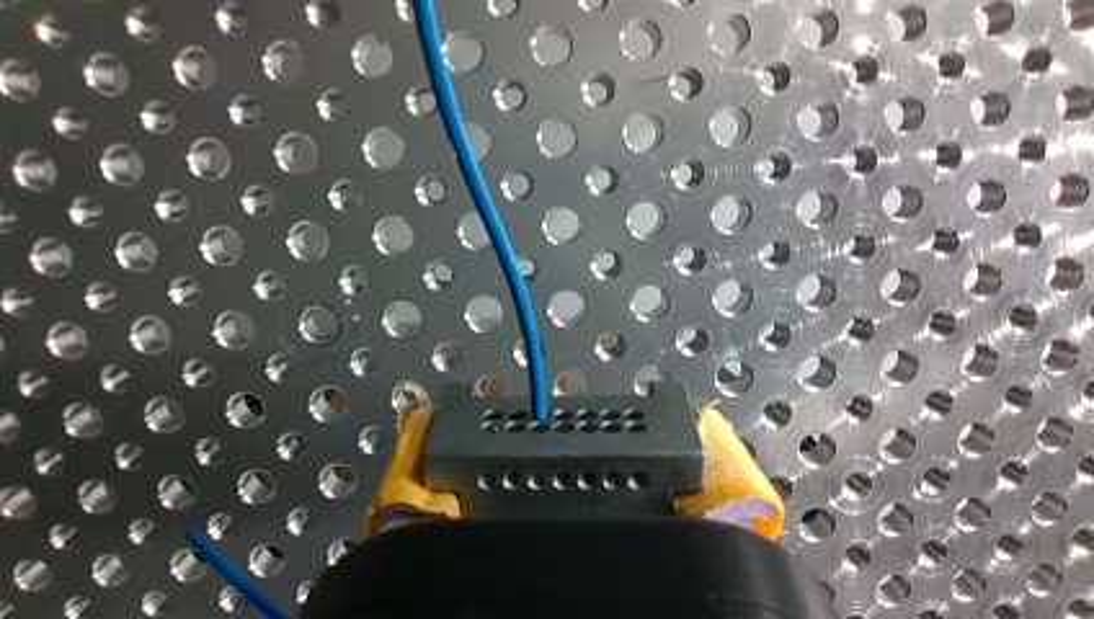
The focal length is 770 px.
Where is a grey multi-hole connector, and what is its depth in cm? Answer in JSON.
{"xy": [597, 462], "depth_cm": 11.0}
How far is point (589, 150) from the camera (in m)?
0.181
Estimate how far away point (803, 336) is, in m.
0.191
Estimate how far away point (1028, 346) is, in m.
0.192
